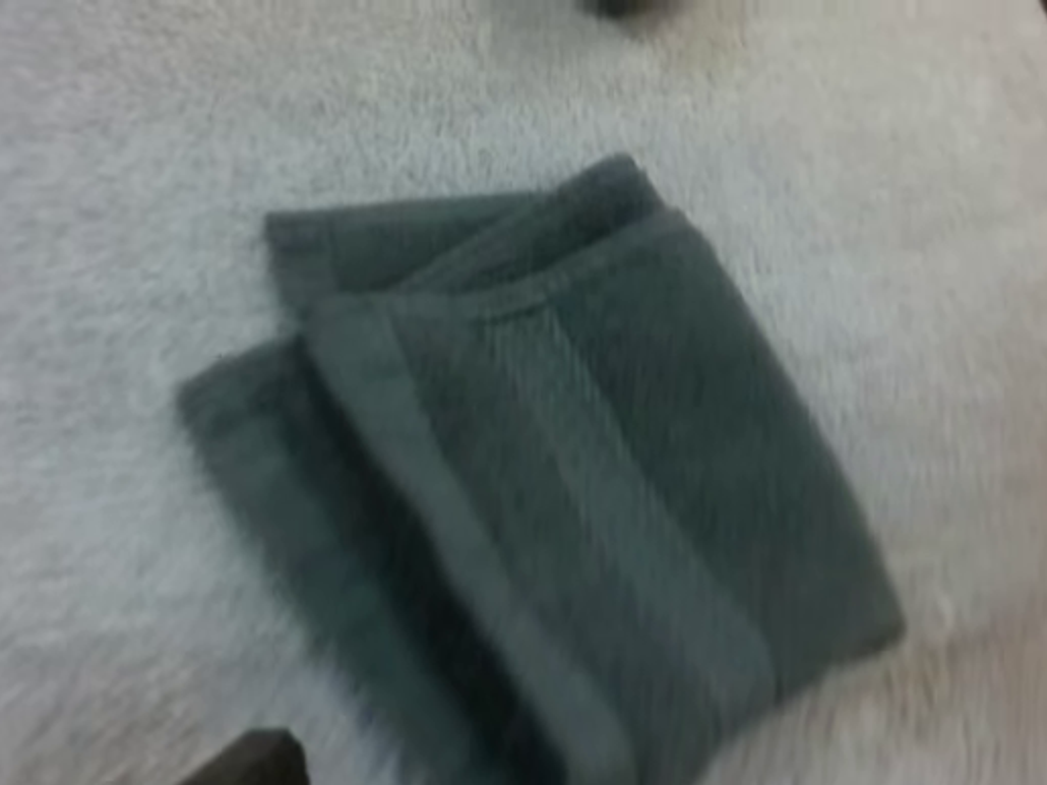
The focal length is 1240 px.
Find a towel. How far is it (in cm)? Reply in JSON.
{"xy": [523, 462], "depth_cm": 29.0}
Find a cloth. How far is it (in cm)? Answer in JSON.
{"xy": [893, 167], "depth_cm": 43.0}
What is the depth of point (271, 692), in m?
0.243
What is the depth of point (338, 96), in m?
0.302
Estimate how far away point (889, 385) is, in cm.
39.0
